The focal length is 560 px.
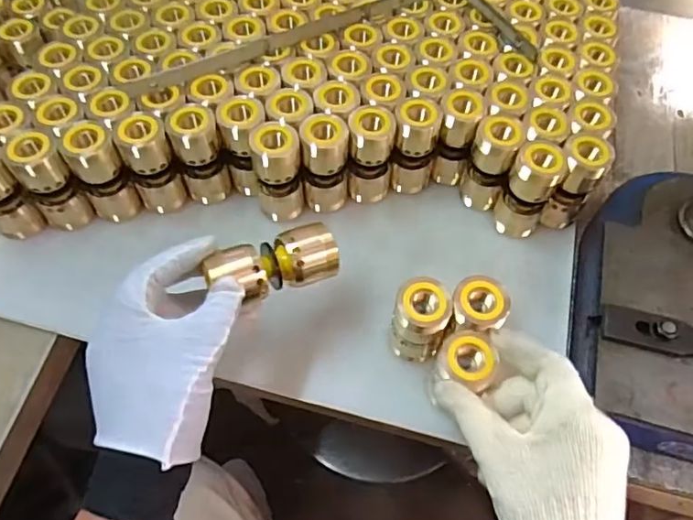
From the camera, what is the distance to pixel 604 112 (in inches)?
18.59

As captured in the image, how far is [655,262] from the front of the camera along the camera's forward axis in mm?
448

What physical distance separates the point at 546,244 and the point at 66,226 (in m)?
0.443

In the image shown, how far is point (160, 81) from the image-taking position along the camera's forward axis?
48.4 cm

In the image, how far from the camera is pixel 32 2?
1.938 feet

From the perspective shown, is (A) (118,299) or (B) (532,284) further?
(B) (532,284)

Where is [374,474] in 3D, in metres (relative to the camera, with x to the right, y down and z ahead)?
(0.056, 0.415, 1.083)

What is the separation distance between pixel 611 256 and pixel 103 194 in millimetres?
439

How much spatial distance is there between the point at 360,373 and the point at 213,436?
0.708m

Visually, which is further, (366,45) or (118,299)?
(366,45)

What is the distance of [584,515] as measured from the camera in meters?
0.312

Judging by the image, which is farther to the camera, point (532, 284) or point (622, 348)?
point (532, 284)

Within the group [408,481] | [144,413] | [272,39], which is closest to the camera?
[144,413]

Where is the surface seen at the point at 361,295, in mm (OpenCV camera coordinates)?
(13, 30, 471)

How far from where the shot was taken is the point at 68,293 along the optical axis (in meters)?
0.488

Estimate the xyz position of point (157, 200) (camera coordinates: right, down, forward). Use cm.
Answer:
(-17.4, -5.5, 52.0)

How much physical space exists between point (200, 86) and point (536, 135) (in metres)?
0.294

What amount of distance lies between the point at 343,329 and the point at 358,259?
0.203ft

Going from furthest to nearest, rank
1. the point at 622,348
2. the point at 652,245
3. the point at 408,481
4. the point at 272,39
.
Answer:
the point at 408,481
the point at 272,39
the point at 652,245
the point at 622,348

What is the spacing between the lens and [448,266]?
49.6 cm

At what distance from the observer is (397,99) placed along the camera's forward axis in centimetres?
49.3

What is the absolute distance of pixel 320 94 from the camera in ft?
1.587

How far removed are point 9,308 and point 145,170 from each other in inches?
6.33
